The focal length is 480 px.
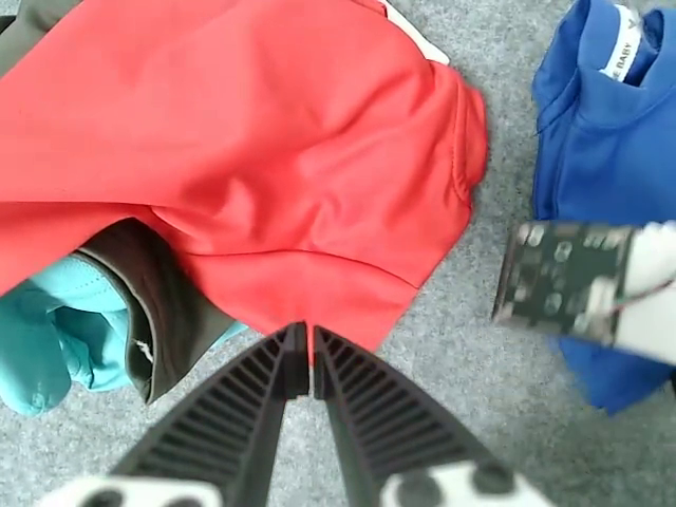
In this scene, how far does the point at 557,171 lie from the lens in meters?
0.225

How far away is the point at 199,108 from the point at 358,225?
0.082 metres

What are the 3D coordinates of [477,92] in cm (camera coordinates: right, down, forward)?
(7.0, -7.3, 22.7)

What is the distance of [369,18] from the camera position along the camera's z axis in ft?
0.661

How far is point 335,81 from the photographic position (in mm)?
195

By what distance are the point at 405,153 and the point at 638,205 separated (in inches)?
4.12

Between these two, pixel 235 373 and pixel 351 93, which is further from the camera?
pixel 351 93

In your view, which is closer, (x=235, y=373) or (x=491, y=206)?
(x=235, y=373)

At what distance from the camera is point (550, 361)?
236mm

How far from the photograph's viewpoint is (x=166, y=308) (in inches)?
7.52

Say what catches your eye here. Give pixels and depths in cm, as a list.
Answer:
- red shirt (264, 157): 18.5 cm
- dark shirt (160, 305): 18.6 cm
- teal shirt (52, 327): 19.4 cm

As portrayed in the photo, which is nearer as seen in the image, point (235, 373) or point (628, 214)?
point (235, 373)

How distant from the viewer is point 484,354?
23.8 cm

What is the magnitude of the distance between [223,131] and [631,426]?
231 mm

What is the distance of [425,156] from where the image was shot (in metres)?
0.210

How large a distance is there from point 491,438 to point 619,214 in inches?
4.74

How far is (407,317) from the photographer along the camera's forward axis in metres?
0.240

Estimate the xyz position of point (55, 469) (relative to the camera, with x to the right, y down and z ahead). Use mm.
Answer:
(-142, 115, 250)
